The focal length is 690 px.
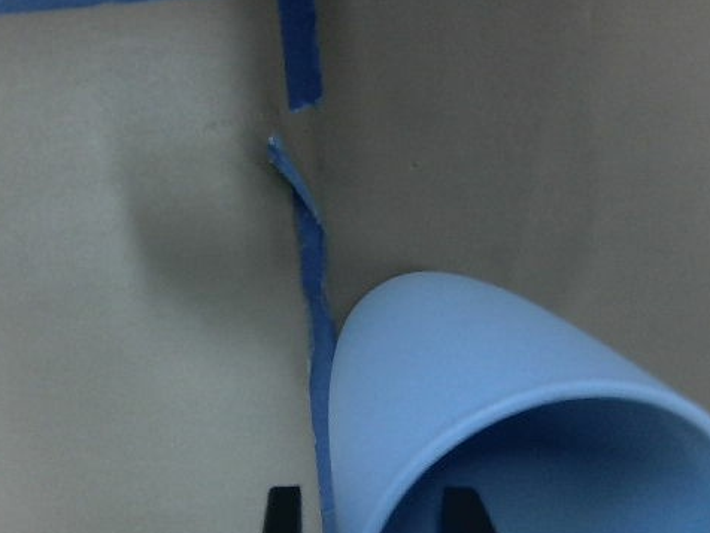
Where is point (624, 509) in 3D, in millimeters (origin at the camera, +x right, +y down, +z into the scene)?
(61, 55, 158)

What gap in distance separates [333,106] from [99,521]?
15.4 centimetres

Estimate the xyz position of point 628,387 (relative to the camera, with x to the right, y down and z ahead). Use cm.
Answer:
(4.8, 2.1, 12.3)

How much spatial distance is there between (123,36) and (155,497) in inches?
5.65

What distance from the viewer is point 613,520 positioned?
0.160 metres

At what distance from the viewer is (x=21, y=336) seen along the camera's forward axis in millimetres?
200

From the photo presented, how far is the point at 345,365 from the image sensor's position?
0.597 feet

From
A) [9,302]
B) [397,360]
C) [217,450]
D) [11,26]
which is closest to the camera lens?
[397,360]

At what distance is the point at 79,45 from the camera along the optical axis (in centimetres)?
18.1

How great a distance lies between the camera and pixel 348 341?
192 millimetres

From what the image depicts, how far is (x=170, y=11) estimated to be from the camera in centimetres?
18.2

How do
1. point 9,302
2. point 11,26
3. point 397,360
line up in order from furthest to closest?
point 9,302 → point 11,26 → point 397,360

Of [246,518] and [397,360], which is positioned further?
[246,518]

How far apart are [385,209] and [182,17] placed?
3.07 inches

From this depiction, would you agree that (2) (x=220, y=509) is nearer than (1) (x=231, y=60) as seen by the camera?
No

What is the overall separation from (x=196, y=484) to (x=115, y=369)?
48 millimetres

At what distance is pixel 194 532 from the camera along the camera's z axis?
0.230 metres

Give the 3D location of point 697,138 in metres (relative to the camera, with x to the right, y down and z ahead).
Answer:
(0.105, -0.039, 0.219)

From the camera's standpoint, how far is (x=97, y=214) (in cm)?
19.4

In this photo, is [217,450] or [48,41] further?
[217,450]

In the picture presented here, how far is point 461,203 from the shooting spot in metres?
0.212

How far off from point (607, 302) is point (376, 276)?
7.8 centimetres

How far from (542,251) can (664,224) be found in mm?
41
